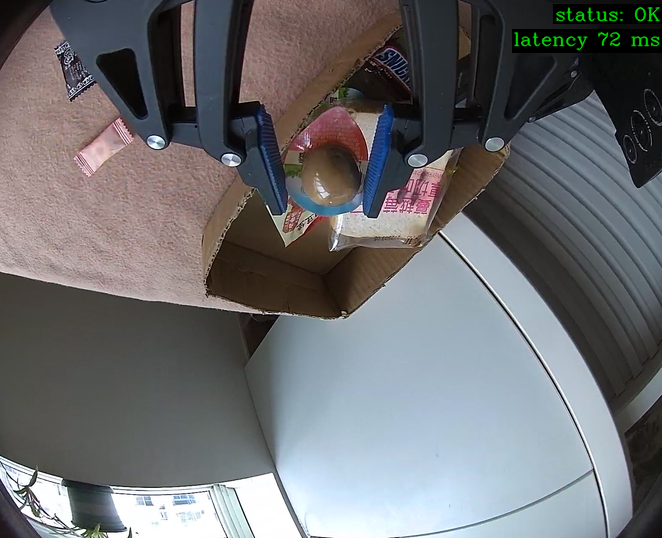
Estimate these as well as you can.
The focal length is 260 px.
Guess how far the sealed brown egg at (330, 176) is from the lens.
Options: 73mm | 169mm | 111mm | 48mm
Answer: 111mm
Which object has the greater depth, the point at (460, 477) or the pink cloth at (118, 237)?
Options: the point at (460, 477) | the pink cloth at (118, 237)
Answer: the point at (460, 477)
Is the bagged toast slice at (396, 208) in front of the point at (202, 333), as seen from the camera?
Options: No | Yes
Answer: Yes
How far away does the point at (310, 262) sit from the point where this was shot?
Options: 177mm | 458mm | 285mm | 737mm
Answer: 285mm
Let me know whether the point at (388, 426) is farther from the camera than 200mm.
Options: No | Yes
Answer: Yes
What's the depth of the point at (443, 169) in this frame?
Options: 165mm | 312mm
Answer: 165mm
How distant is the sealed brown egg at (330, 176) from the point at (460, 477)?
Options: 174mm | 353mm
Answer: 353mm
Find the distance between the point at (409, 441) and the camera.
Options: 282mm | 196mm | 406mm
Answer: 282mm
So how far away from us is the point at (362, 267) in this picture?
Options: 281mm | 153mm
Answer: 281mm
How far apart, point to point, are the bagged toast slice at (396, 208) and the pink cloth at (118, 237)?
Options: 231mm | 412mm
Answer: 231mm
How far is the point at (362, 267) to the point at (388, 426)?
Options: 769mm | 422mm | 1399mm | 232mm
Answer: 232mm
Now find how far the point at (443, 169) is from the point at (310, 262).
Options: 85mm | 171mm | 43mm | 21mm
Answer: 171mm
